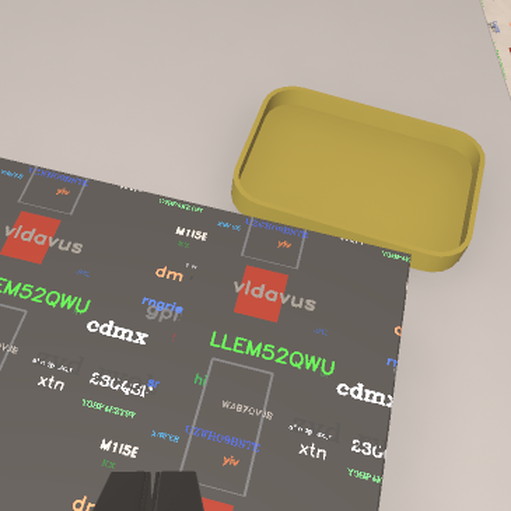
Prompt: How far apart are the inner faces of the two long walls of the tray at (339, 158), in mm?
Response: 69 mm.

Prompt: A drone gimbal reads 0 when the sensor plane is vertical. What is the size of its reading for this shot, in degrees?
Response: 54 degrees.

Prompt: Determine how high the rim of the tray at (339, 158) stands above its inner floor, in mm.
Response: 9 mm.

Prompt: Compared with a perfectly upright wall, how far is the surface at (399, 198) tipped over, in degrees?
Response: 90 degrees.

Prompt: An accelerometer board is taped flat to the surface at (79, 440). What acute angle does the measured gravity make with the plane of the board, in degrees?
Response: 90 degrees.

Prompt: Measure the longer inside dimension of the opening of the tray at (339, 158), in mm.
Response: 96 mm.

